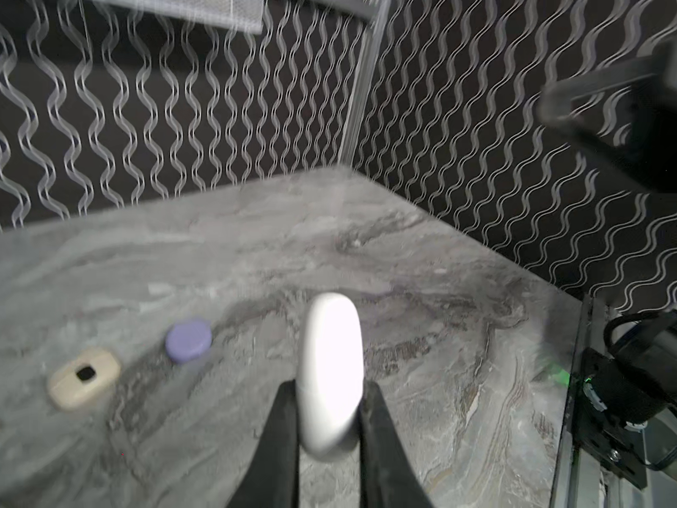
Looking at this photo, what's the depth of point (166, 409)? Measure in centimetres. approx. 29.5 centimetres
